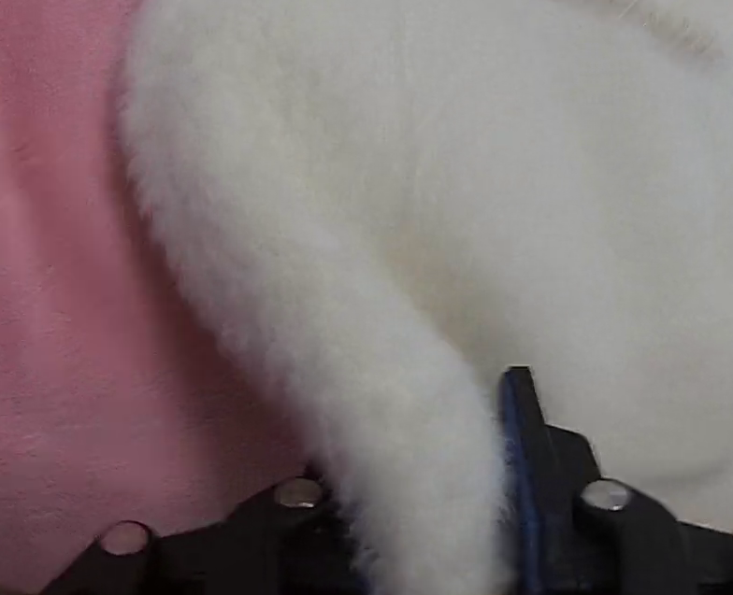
**Question:** I need to know: is point (536, 336) nearer the camera than point (345, 256) is? Answer yes or no.
**Answer:** no

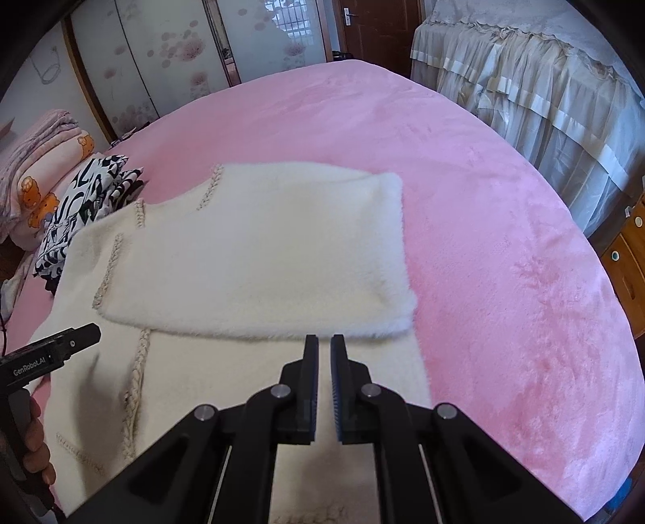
**Question:** I need to know: is point (425, 313) nearer the camera than point (217, 280) is? Answer yes or no.
**Answer:** yes

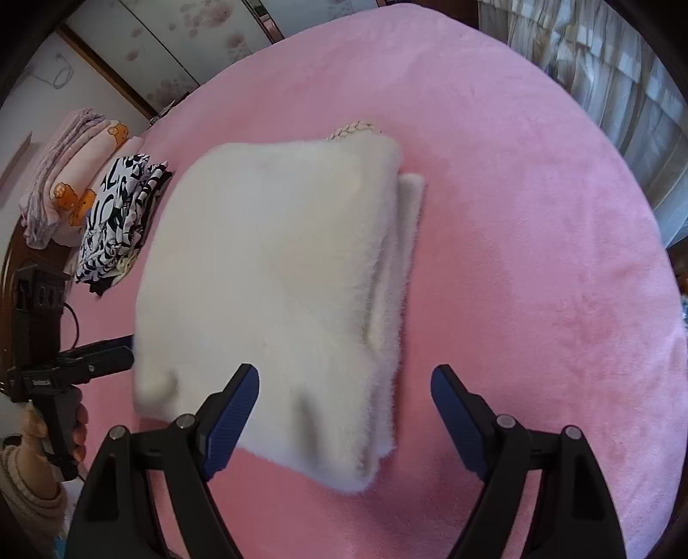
**Question:** I need to know: is point (383, 513) nearer the camera than point (270, 502) is? Answer yes or no.
**Answer:** yes

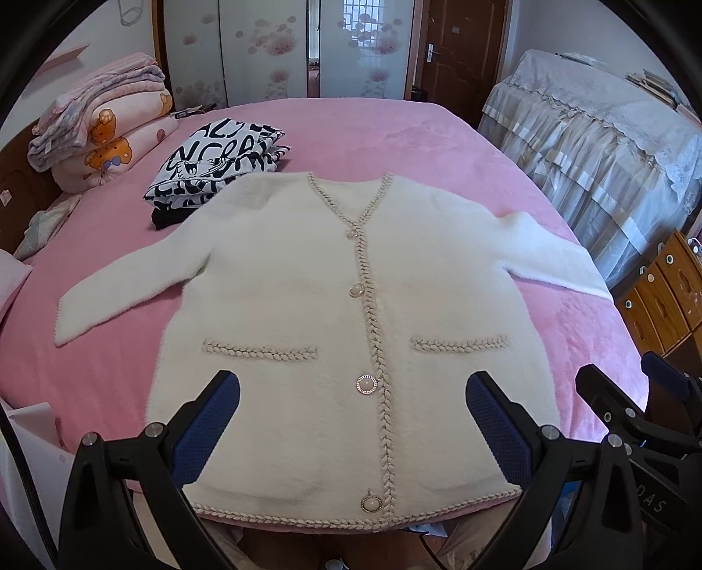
**Question:** I need to know: is point (190, 90) nearer the camera than point (365, 146) is? Answer yes or no.
**Answer:** no

